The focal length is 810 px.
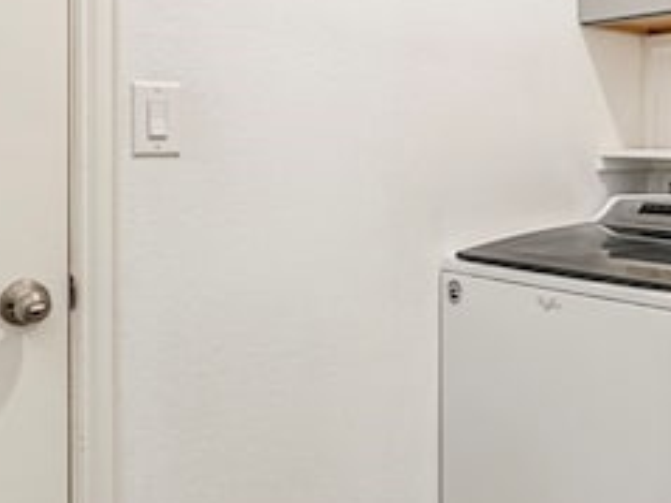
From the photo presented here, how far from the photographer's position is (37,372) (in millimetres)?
1539

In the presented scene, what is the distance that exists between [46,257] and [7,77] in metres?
0.30

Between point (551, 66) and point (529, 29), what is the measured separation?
0.13 m

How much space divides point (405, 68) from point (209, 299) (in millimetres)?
641

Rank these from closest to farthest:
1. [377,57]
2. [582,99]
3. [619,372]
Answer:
1. [619,372]
2. [377,57]
3. [582,99]

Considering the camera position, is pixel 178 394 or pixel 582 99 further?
pixel 582 99

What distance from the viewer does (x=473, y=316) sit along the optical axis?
183 cm

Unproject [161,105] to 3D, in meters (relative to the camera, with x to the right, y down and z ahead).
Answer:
(-0.29, -0.26, 1.53)

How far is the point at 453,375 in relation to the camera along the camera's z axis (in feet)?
6.27

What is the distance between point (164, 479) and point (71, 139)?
2.03 ft

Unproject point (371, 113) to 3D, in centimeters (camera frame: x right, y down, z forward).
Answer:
(8, -30, 177)

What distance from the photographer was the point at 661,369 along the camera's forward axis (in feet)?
4.62

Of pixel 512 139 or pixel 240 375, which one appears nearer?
pixel 240 375

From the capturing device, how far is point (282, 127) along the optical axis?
5.47 feet

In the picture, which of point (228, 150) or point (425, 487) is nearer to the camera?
point (228, 150)

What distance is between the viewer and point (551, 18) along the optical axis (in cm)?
205

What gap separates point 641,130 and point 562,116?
1.26 ft

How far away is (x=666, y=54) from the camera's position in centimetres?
223

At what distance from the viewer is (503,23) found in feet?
6.42

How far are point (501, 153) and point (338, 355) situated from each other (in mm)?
632

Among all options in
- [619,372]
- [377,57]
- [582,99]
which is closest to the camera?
[619,372]

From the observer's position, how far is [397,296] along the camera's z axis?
1.87 m

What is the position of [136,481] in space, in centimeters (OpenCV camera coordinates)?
(-32, 39, 160)
